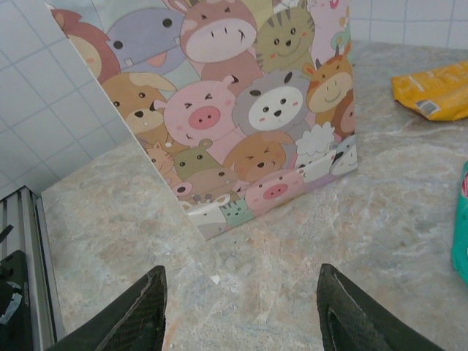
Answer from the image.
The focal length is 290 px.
Q: Pulling the packet @ 434,93 toward the side edge of the photo it's closest to: right or left?
A: right
Q: What sign is the packet @ 434,93's horizontal offset from centre if rightward counts as positive, positive or negative?
A: positive
